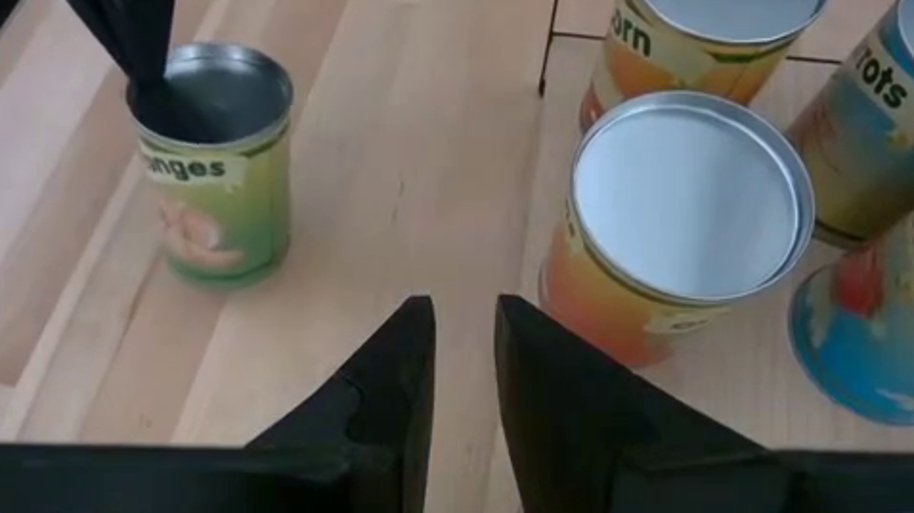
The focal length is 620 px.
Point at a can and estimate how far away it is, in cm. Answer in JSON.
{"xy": [679, 236], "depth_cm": 17.6}
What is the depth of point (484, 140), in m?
0.357
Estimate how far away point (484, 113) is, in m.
0.365
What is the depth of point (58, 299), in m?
0.338
